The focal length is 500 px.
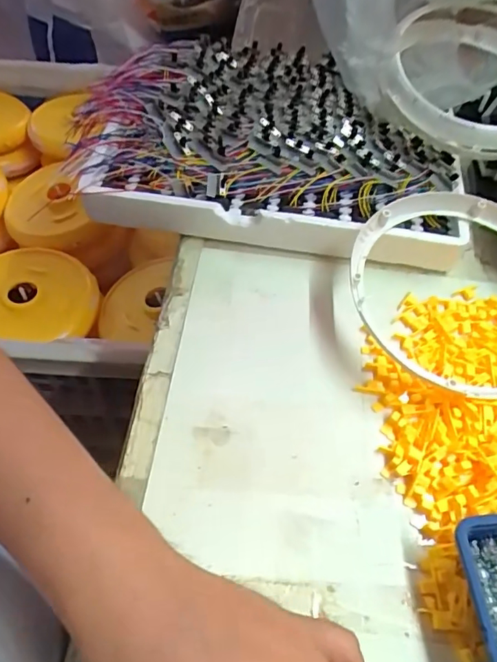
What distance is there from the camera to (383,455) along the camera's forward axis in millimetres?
354

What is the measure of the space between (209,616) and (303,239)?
31.8 cm

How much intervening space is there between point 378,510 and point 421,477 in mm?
36

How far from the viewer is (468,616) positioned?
29.3 centimetres

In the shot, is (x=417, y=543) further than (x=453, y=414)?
No

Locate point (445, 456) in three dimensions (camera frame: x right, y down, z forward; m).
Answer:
(0.135, 0.087, 0.345)

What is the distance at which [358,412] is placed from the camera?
1.236 ft

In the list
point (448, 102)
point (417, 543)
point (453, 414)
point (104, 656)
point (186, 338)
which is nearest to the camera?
point (104, 656)

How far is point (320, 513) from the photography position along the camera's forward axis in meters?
0.33

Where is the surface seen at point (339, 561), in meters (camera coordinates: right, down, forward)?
(0.057, 0.145, 0.315)

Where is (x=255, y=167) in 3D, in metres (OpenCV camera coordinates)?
(0.007, -0.150, 0.458)

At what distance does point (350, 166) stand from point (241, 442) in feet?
0.91

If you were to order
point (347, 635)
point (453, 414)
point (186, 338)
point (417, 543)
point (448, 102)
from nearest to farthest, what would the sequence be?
point (347, 635) < point (417, 543) < point (453, 414) < point (186, 338) < point (448, 102)

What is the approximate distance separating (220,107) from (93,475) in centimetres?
38.1

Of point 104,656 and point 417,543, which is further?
point 417,543

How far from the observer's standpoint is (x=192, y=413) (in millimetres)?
364

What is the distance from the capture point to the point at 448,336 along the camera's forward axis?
0.41m

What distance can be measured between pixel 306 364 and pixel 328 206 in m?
0.15

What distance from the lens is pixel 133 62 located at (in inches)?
21.32

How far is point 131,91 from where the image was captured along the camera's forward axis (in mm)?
501

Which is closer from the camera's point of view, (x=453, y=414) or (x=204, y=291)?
(x=453, y=414)

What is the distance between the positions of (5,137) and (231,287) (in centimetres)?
66.1

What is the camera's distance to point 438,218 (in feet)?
1.47
